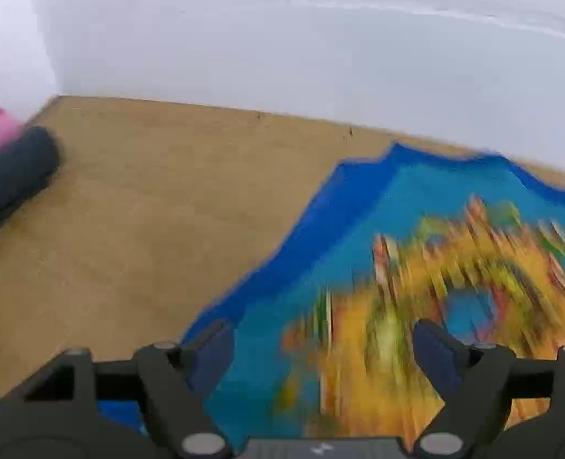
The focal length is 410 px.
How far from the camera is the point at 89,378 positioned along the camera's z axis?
0.258 feet

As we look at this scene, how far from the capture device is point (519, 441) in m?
0.051

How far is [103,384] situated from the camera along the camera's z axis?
86mm

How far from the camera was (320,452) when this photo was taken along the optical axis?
5.6 cm

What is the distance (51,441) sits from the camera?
5.4cm

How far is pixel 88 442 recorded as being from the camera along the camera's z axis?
0.056m

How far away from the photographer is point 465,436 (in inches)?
2.23

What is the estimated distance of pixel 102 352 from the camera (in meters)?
0.337

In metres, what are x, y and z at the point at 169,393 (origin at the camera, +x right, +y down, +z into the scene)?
(-0.024, 0.033, 0.076)

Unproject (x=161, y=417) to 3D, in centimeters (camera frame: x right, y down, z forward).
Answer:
(-2.3, 3.4, 6.8)

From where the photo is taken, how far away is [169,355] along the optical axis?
9.8cm
